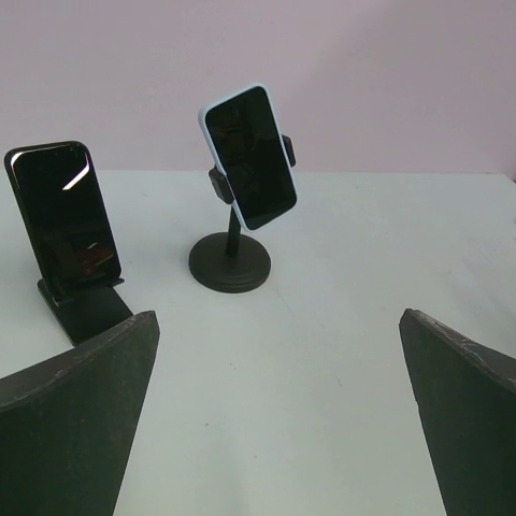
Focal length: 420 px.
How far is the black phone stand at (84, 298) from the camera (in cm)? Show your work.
Physical span ~ 8.5 cm
Edge pixels: (55, 314), (122, 279)
Span in the image = sqrt((122 - 55)**2 + (314 - 279)**2) = 76 px
Distance = focal length * physical span / span in the image = 420 * 8.5 / 76 = 47.0 cm
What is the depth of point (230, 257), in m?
0.57
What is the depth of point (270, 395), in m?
0.44
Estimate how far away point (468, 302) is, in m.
0.61
